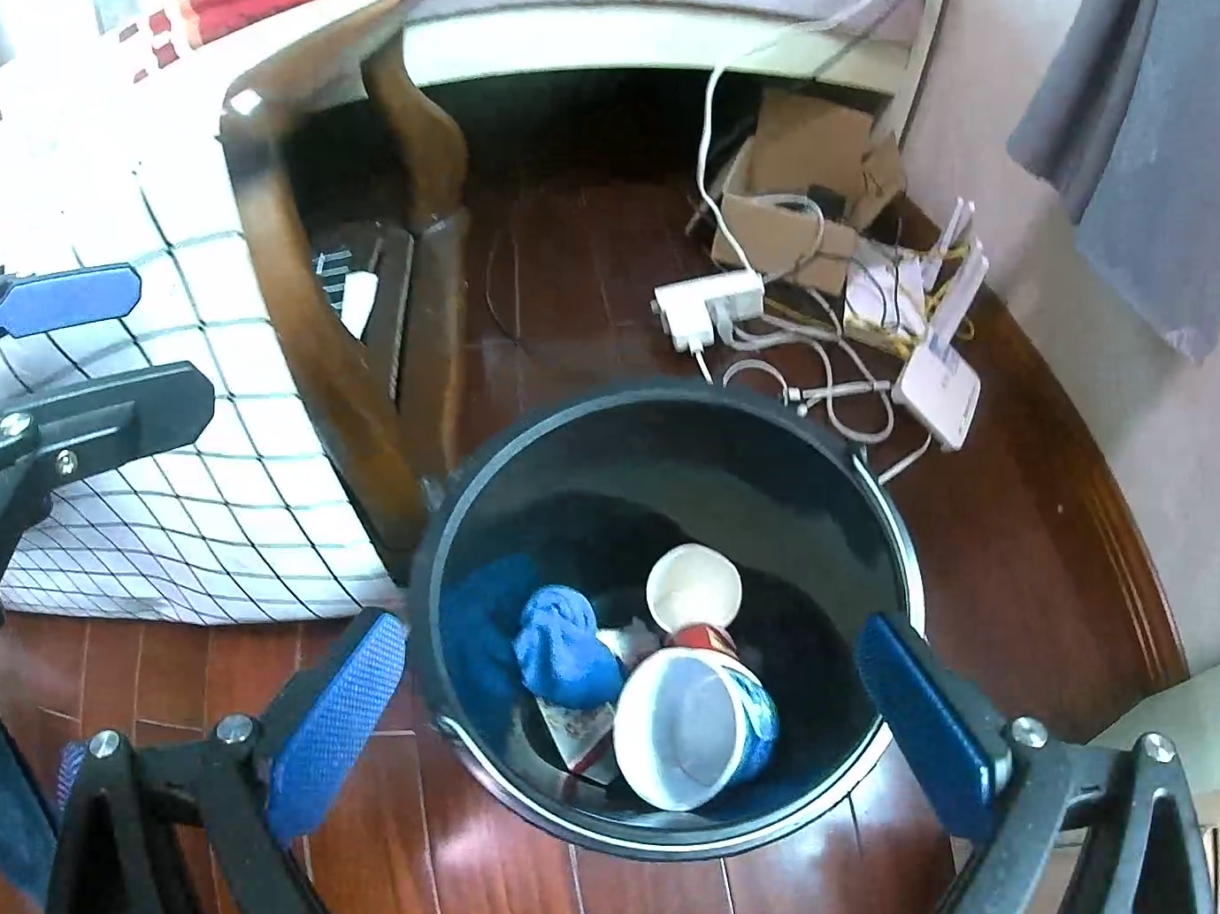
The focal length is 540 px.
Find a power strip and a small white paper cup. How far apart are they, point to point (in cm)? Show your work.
Power strip: pixel (709, 302), depth ≈ 63.0 cm
Small white paper cup: pixel (694, 580), depth ≈ 39.9 cm
Gap across the image ≈ 28.2 cm
Depth gap = 63.0 - 39.9 = 23.1 cm
Distance = √(gap across the image² + depth gap²) = √(28.2² + 23.1²) = 36.5 cm
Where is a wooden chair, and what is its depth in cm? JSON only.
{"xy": [341, 342], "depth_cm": 24.3}
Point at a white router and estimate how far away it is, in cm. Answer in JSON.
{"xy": [938, 385], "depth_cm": 58.8}
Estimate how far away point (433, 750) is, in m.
0.391
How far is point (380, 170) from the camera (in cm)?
61.0
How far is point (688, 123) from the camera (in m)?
0.889
